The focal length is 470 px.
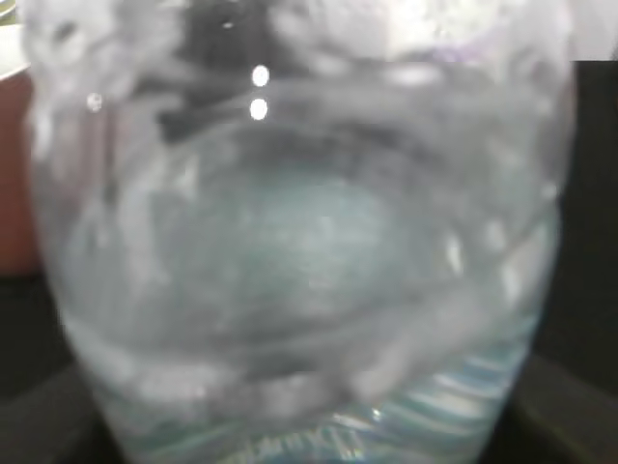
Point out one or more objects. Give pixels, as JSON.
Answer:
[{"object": "bottle", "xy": [300, 243]}]

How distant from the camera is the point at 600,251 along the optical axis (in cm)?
21.8
